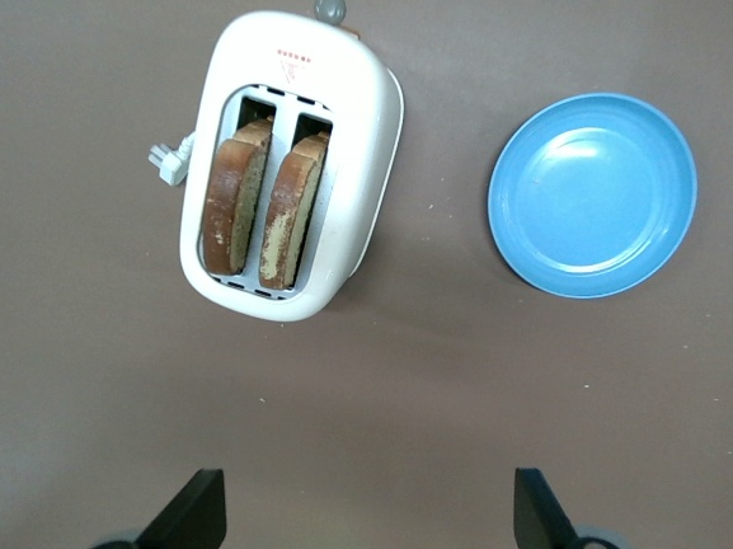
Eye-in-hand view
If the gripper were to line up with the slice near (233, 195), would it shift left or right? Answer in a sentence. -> The slice near (233, 195) lies to the gripper's left.
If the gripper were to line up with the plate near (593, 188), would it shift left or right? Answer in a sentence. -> The plate near (593, 188) lies to the gripper's right.
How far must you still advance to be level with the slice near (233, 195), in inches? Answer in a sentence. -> Only counting the approach direction, the slice near (233, 195) is forward of the fingertip plane by 6 inches.
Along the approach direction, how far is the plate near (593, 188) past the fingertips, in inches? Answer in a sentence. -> The axial distance from the jaws to the plate near (593, 188) is 13 inches.
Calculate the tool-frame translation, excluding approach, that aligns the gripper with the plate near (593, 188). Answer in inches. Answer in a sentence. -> To line the gripper up with the plate near (593, 188) in its own frame, it should move 8 inches right and 5 inches up.
